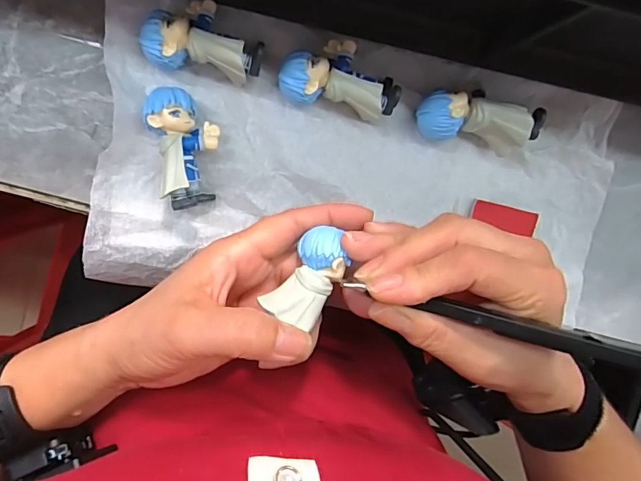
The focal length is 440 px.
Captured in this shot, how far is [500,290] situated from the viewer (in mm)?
195

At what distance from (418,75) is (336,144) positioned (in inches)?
2.48

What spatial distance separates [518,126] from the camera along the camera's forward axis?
0.809ft

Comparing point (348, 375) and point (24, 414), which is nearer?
point (24, 414)

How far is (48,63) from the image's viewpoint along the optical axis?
219 millimetres

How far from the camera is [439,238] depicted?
0.203m

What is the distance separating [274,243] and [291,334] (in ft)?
0.153

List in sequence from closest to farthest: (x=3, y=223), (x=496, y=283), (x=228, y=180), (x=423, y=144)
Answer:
(x=496, y=283) < (x=228, y=180) < (x=423, y=144) < (x=3, y=223)

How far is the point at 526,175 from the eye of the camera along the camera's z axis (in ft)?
0.920

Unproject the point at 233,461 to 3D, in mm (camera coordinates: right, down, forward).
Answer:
(-37, 93, 183)

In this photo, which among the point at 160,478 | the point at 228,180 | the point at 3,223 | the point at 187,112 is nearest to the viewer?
the point at 160,478

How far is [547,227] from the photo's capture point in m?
0.286

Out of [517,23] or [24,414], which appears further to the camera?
[517,23]

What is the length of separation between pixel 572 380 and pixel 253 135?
21.7cm

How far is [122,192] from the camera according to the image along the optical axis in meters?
0.233

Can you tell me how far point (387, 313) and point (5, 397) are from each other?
0.600ft

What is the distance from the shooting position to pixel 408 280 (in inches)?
7.58

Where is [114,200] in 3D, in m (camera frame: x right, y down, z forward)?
(-0.113, -0.022, 0.231)

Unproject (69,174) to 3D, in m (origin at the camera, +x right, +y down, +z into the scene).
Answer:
(-0.137, -0.036, 0.228)

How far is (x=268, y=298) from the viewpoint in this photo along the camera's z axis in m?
0.204

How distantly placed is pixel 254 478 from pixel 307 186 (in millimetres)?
147

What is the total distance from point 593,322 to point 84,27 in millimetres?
345

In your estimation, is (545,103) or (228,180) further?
(545,103)
